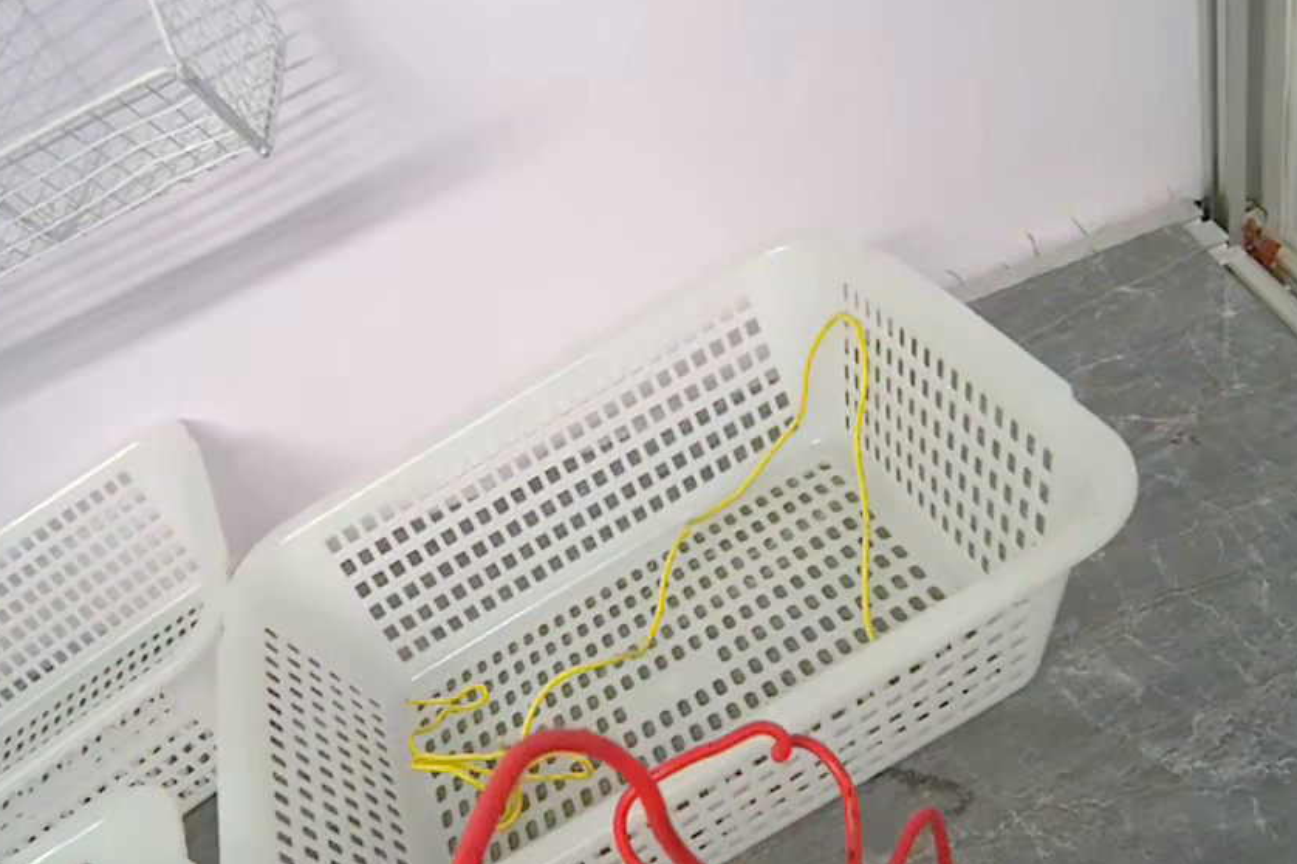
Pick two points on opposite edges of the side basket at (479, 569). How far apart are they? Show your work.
Physical size ≈ 35.3 cm
Edge pixels: (220, 812), (1064, 386)
Size in the image = √((1064 − 220)² + (812 − 386)²) = 945 px
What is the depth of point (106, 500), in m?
0.69
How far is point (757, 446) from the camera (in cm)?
56.2
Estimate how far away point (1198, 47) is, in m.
0.57
